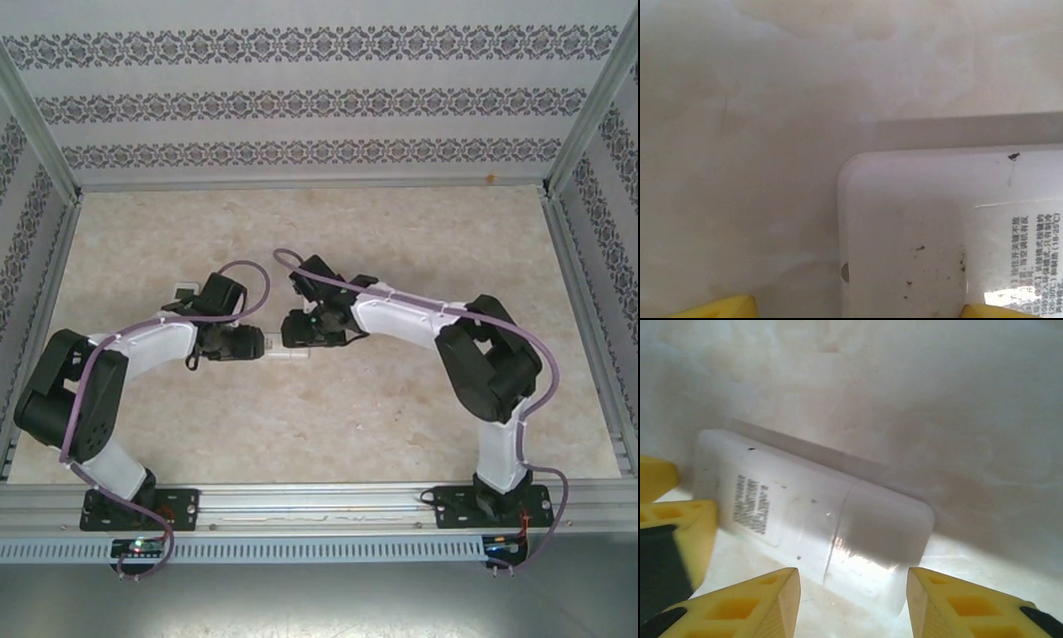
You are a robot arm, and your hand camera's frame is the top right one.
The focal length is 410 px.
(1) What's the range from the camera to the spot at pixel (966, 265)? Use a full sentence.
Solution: The camera sees the spot at pixel (966, 265) at a depth of 0.088 metres.
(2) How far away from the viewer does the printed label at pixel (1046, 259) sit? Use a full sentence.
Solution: The printed label at pixel (1046, 259) lies at roughly 0.092 metres from the camera.
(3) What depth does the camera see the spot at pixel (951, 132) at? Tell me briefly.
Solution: The spot at pixel (951, 132) sits 0.104 metres from the camera.
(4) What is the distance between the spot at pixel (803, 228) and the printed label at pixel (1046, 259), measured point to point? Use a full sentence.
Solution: The distance from the spot at pixel (803, 228) to the printed label at pixel (1046, 259) is 0.057 metres.
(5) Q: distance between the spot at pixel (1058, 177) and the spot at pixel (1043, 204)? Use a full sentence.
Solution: The 3D distance between the spot at pixel (1058, 177) and the spot at pixel (1043, 204) comes to 0.007 metres.
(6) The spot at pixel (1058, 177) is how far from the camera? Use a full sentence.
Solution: The z-distance from the camera to the spot at pixel (1058, 177) is 0.091 metres.
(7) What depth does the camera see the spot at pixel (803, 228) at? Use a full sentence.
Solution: Relative to the camera, the spot at pixel (803, 228) sits at a depth of 0.098 metres.
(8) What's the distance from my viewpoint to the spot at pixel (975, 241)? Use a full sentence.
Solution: The picture puts the spot at pixel (975, 241) at a depth of 0.088 metres.
